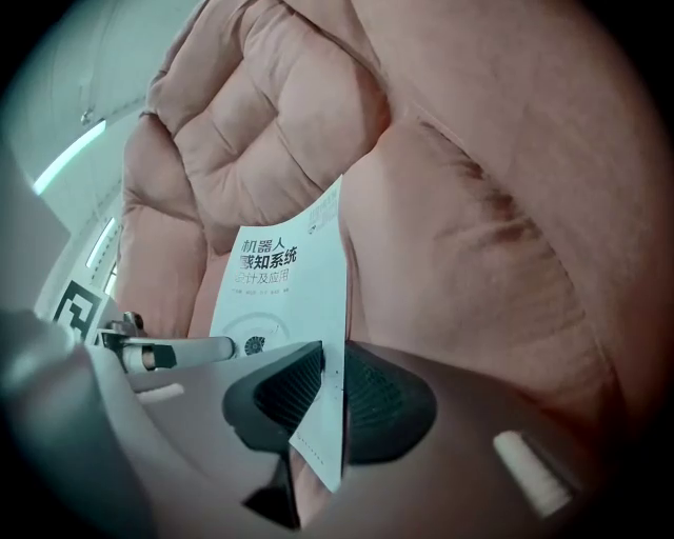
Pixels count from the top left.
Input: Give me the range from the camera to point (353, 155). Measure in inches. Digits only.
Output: 5
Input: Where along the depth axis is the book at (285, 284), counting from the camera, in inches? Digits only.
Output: 6
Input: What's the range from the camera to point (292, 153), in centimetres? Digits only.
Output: 16
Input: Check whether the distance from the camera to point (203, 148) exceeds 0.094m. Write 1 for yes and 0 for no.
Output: 1
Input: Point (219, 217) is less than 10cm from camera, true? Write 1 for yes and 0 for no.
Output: 0
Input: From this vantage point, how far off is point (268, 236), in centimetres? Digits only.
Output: 20
